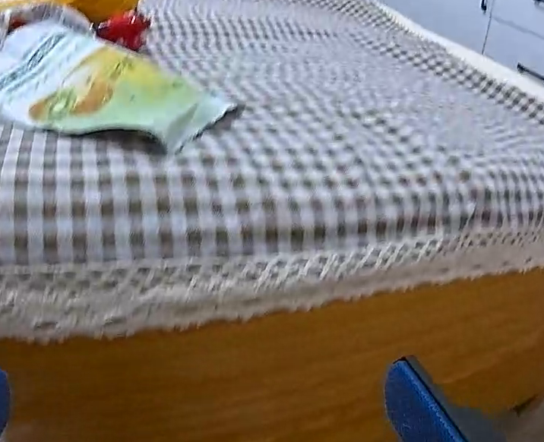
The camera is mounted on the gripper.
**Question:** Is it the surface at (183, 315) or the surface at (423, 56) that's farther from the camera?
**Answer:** the surface at (423, 56)

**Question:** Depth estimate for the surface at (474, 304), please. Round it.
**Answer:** 32cm

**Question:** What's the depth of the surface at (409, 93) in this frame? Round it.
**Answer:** 42cm

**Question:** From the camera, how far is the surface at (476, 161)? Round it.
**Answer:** 30cm

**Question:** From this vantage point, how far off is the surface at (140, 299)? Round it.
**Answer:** 20cm

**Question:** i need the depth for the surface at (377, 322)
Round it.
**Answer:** 28cm

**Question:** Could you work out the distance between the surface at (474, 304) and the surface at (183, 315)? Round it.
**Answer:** 22cm

